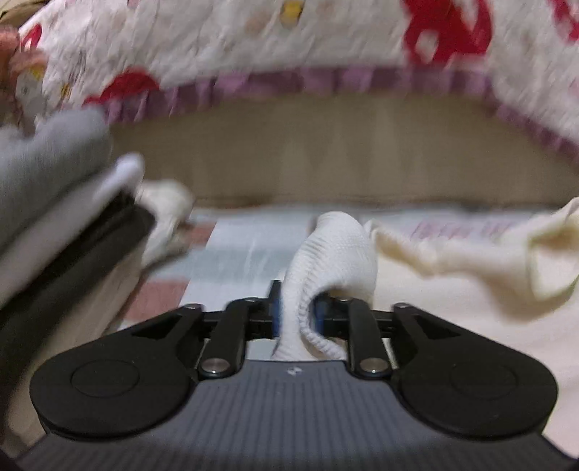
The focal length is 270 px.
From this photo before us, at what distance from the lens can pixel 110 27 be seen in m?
0.293

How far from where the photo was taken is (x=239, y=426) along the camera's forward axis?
4.1 cm

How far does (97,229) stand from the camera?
0.727ft

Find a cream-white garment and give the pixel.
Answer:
(452, 275)

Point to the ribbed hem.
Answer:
(333, 246)

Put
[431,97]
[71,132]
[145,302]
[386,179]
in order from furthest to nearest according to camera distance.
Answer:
[386,179] > [431,97] > [145,302] > [71,132]

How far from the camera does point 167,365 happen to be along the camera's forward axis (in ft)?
0.183

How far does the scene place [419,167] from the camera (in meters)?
0.410

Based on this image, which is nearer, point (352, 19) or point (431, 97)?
point (352, 19)

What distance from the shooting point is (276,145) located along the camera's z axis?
41.1 cm

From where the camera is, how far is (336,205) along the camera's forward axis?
43.2cm

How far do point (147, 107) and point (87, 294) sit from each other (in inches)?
12.11

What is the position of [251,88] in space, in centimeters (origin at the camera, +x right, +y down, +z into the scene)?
(-5.7, -19.2, 34.5)

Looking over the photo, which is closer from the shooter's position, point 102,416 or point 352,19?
point 102,416

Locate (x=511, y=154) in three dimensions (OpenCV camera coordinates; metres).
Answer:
(0.414, -0.134, 0.374)

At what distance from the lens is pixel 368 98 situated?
0.363 meters

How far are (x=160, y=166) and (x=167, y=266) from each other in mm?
214

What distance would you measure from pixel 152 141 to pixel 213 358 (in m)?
0.449

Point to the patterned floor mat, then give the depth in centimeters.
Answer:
(231, 249), 33.8 centimeters

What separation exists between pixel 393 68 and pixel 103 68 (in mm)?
480
